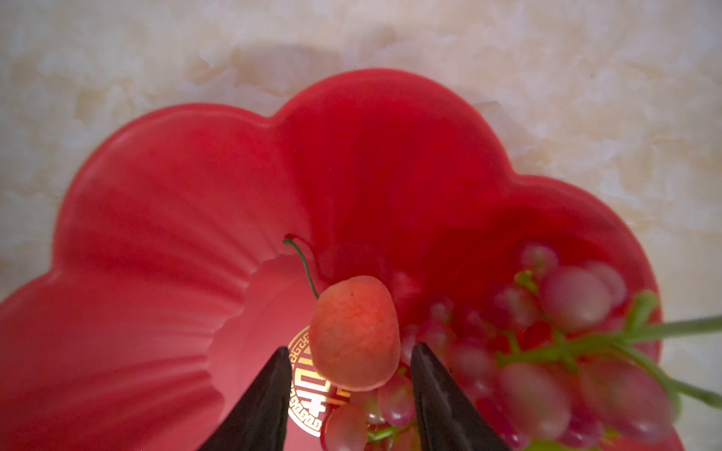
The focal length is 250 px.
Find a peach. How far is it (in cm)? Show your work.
Pixel: (353, 332)
Opposite edges: (309, 343), (398, 327)
Size in pixels = √((398 - 309)² + (343 - 327)²) = 90 px
Real size ≈ 3.7 cm
Distance from the camera = focal length × real size / size in pixels = 250 × 3.7 / 90 = 10.3 cm
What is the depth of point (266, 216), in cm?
11.8
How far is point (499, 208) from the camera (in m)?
0.10
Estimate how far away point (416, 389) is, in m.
0.09
